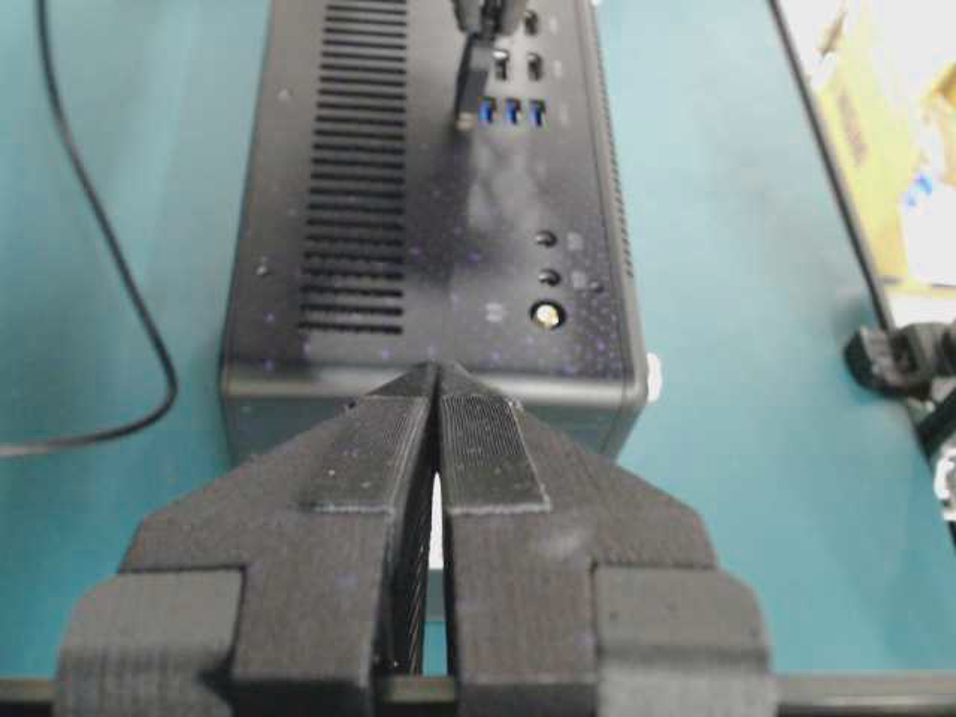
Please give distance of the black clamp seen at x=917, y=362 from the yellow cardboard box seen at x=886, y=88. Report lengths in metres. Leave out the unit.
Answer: 1.04
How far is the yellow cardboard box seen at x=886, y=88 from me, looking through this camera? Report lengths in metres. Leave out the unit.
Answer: 1.39
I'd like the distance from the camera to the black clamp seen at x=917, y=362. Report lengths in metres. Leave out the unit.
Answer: 0.51
